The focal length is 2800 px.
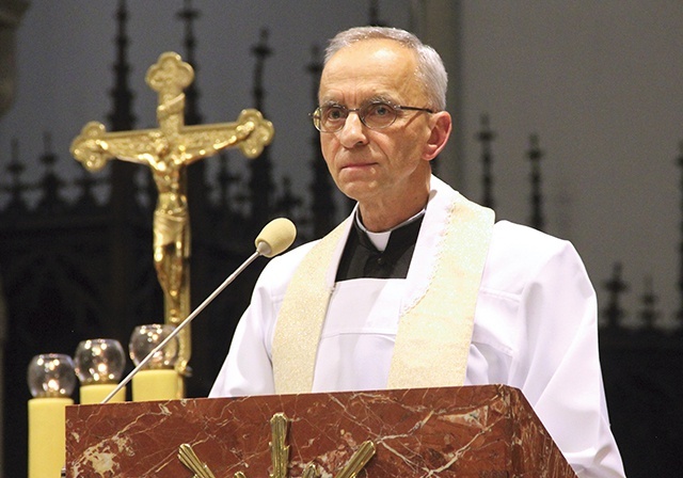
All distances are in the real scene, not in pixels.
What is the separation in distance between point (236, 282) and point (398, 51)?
7258mm

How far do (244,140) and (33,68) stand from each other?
18.5 ft

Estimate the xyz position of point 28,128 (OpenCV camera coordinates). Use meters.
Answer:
(-1.70, -0.60, 15.24)

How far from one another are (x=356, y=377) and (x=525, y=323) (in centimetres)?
52

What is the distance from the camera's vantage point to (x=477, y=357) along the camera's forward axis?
22.6 feet

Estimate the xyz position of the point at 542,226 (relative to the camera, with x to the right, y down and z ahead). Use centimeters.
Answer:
(96, -6, 1332)

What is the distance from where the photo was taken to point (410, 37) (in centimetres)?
731

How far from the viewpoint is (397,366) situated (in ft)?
22.7

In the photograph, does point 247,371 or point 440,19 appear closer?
point 247,371

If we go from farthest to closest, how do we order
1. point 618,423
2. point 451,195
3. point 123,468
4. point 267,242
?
1. point 618,423
2. point 451,195
3. point 267,242
4. point 123,468

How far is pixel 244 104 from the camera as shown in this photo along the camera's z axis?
14594mm

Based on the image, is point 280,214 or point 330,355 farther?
point 280,214

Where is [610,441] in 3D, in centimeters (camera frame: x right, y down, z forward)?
(60, 45, 621)

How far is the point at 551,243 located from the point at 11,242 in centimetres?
828

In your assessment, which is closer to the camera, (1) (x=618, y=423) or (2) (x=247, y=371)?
(2) (x=247, y=371)

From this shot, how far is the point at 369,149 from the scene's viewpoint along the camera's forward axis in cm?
703

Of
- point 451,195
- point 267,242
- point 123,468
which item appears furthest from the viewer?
point 451,195

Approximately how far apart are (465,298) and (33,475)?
1.59 m

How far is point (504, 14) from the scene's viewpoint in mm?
13789

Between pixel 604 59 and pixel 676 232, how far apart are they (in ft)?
3.21

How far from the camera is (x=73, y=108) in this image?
15.2 m

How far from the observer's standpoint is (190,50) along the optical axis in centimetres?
1444

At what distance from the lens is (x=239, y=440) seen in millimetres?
5340
